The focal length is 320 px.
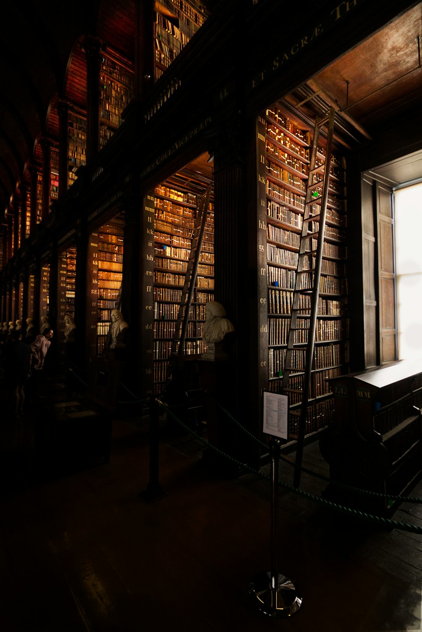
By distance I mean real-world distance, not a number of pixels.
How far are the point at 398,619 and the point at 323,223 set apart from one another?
3.01 meters

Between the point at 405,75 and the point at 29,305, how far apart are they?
484 inches

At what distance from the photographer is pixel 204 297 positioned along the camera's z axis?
5.70 meters

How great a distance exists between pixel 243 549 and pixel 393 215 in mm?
5254

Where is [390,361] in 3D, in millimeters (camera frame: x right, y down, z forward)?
(2800, 712, 5043)

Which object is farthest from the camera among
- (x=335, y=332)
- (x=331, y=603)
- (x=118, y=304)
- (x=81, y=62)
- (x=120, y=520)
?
(x=81, y=62)

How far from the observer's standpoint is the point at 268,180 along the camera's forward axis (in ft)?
12.4

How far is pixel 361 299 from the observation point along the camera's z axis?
15.1 ft

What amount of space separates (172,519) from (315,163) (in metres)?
4.66

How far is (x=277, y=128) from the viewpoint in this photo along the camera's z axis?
384 cm

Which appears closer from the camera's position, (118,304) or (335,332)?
(335,332)

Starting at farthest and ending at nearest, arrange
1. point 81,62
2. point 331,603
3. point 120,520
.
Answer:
point 81,62 → point 120,520 → point 331,603

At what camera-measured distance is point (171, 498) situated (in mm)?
2631

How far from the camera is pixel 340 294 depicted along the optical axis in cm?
470

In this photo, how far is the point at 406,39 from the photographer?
3365 mm

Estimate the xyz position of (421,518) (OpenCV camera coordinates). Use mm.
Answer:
(1582, 1524, 2422)

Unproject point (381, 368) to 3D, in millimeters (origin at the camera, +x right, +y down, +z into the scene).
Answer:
(1783, 546, 3369)

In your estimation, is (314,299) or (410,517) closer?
(410,517)

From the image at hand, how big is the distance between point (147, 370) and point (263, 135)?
358 cm

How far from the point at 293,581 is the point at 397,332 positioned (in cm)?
444

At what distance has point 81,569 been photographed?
6.04 feet

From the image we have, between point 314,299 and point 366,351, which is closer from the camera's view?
point 314,299

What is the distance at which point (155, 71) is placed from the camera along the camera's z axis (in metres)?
5.09
